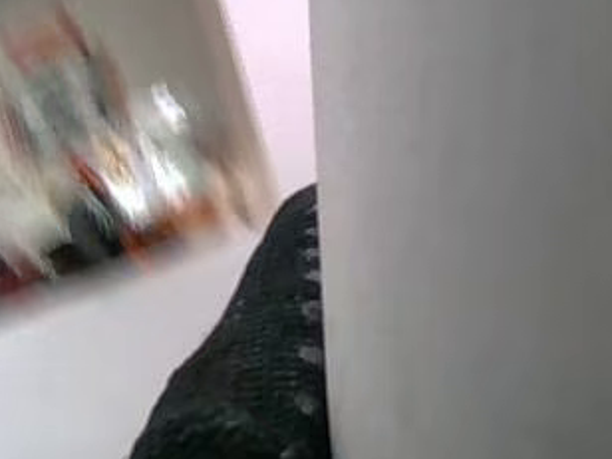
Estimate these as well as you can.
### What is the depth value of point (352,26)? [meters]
Looks like 0.052 m.

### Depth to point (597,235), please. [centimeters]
Somewhere near 4.7 cm.

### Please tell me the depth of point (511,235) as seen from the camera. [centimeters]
I'd estimate 4.8 cm.

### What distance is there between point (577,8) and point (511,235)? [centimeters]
Somewhere around 1.5 cm.

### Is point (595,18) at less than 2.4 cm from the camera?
Nope.

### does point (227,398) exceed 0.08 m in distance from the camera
Nope.

